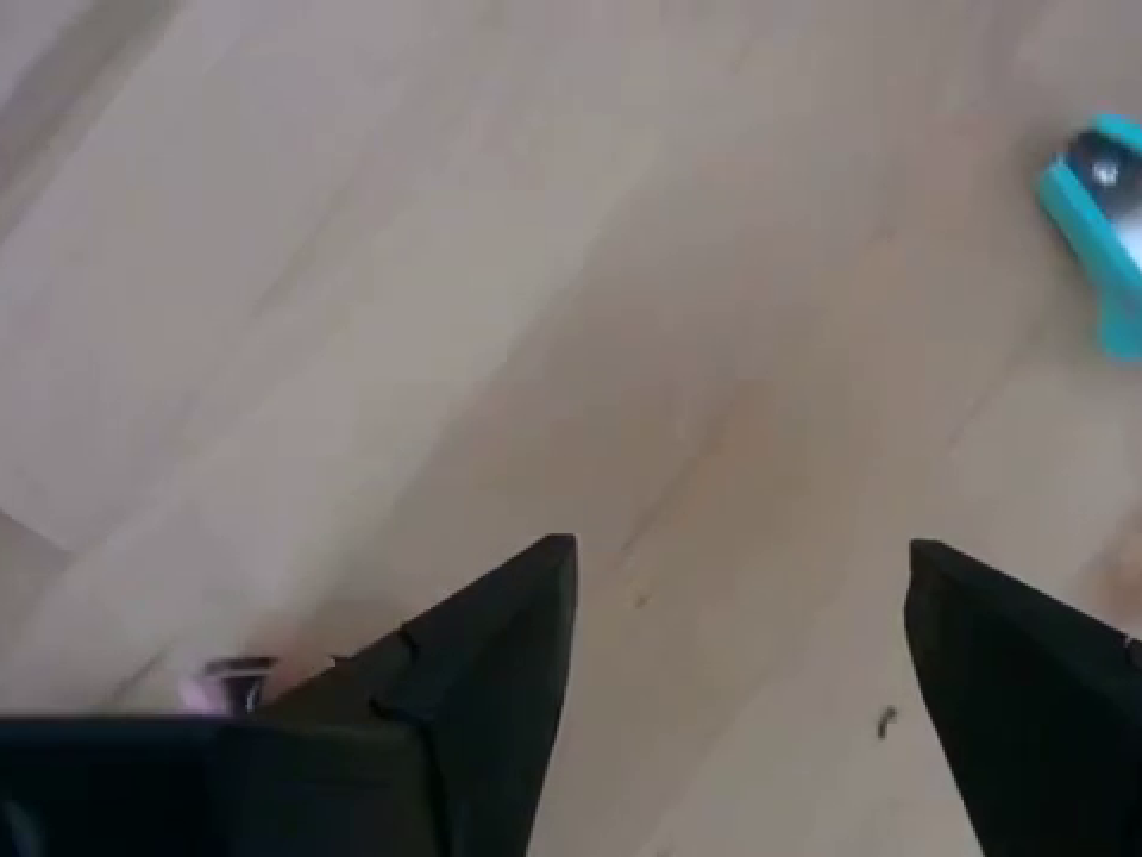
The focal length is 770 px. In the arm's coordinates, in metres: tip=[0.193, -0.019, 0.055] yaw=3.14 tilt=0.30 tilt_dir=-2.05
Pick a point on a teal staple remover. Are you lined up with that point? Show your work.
Teal staple remover: at (1126, 182)
Spot straight below the gripper: (671, 496)
Error right in the picture ~ 0.097 m
Error up in the picture ~ 0.068 m
Picture right, in the arm's axes = (cos(yaw), sin(yaw)) = (cos(3.14), sin(3.14)) = (-1.000, 0.002)
Picture up, in the arm's axes = (-sin(yaw), cos(yaw)) = (-0.002, -1.000)
Move = error right * picture right + error up * picture up = 0.097 * (-1.000, 0.002) + 0.068 * (-0.002, -1.000) = (-0.097, -0.068) m
Goal = tip + move = (0.193, -0.019) + (-0.097, -0.068) = (0.096, -0.087) m
Distance to move = sqrt((-0.097)**2 + (-0.068)**2) = 0.118 m
Lined up (within 0.02 m)? 0.118 >= 0.02, so no
